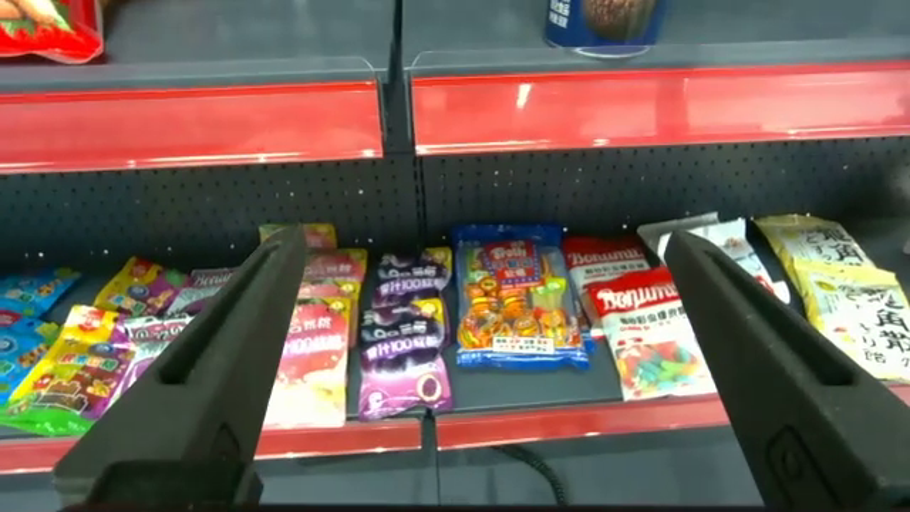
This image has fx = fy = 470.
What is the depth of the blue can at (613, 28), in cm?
24.5
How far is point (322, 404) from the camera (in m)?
0.541
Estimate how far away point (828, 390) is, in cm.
7.6
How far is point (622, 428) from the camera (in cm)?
55.5
